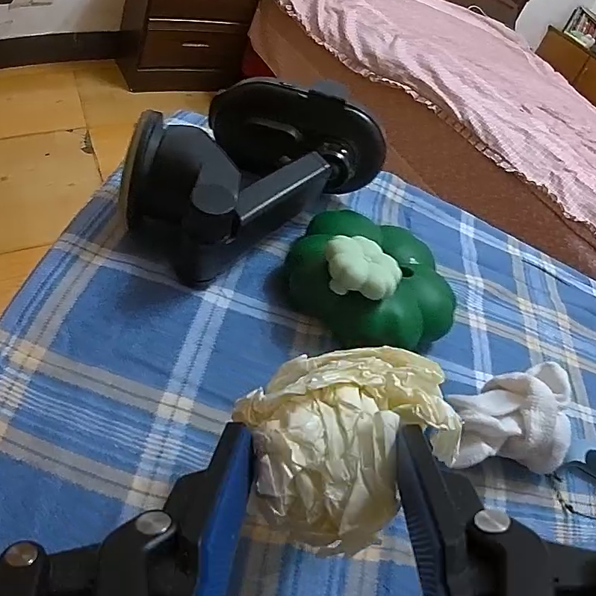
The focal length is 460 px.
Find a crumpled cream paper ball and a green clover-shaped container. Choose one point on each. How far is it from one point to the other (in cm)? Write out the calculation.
Crumpled cream paper ball: pixel (335, 460), depth ≈ 11.2 cm
Green clover-shaped container: pixel (373, 281), depth ≈ 20.3 cm
Difference in the image plane ≈ 5.5 cm
Depth difference = 20.3 − 11.2 = 9.1 cm
Straight-line distance = √(difference in the image plane² + depth difference²) = √(5.5² + 9.1²) = 10.6 cm
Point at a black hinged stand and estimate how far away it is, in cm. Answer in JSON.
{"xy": [270, 202], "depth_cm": 21.2}
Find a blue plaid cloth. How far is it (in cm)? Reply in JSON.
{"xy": [96, 378], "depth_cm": 16.7}
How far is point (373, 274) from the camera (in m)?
0.204
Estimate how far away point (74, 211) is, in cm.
94.0
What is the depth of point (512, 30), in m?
2.316
